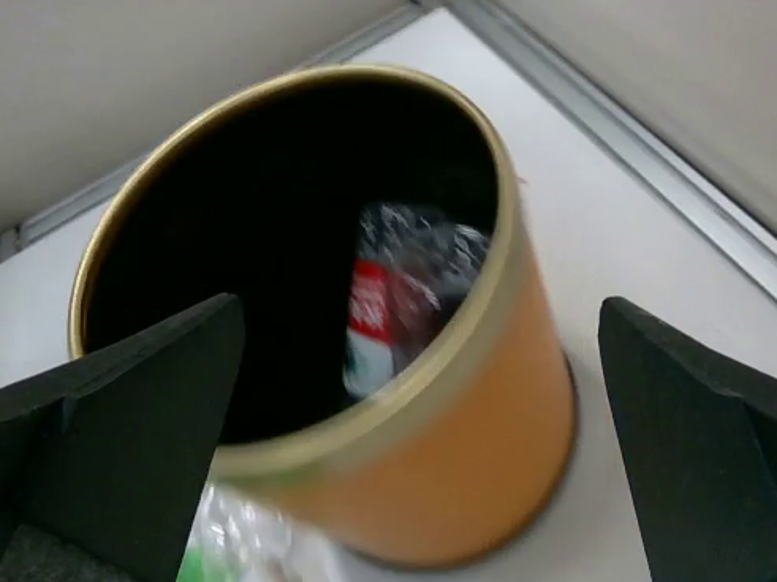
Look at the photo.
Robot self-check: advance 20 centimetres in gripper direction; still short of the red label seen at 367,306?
No.
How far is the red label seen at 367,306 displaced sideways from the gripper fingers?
0.044 metres left.
